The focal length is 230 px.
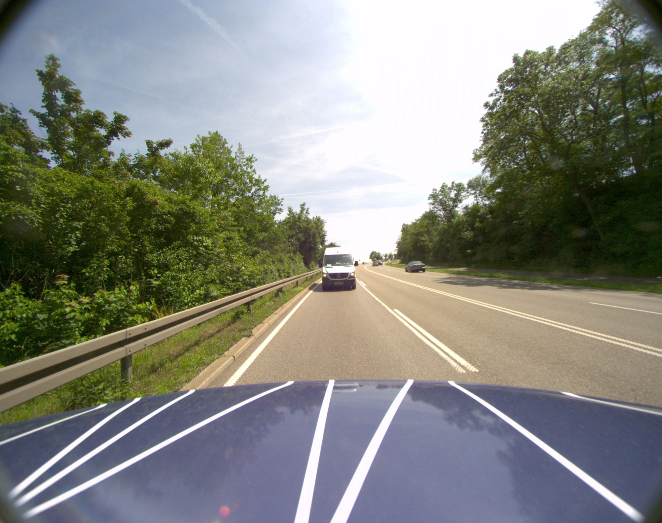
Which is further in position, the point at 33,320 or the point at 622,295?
the point at 622,295

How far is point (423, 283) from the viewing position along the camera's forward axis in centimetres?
1660

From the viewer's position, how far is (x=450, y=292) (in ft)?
38.7

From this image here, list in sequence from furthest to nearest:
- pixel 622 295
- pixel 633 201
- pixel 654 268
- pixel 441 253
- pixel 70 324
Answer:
pixel 441 253, pixel 633 201, pixel 654 268, pixel 622 295, pixel 70 324

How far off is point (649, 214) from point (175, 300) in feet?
90.0

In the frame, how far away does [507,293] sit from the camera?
10585 mm

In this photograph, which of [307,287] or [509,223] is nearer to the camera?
[307,287]

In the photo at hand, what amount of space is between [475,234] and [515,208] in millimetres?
11535

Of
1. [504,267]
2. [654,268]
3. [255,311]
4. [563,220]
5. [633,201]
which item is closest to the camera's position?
[255,311]

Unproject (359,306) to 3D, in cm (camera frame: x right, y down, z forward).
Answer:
(105, 161, 890)

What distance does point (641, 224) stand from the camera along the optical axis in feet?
49.8

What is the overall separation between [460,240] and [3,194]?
4329 cm

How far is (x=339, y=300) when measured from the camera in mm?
10314

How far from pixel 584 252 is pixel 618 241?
2.33 meters

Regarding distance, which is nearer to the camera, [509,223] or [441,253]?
[509,223]

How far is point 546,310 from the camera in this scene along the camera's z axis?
7.06 m

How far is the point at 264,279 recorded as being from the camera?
1182cm

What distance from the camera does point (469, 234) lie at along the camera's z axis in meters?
37.7

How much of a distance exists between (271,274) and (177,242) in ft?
26.9

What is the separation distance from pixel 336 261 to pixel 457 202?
125 ft

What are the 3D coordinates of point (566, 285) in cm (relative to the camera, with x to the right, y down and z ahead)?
(1232, 114, 1222)

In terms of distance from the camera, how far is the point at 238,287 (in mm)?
8199

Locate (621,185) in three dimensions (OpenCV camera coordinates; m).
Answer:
(22.17, -6.06, 17.84)
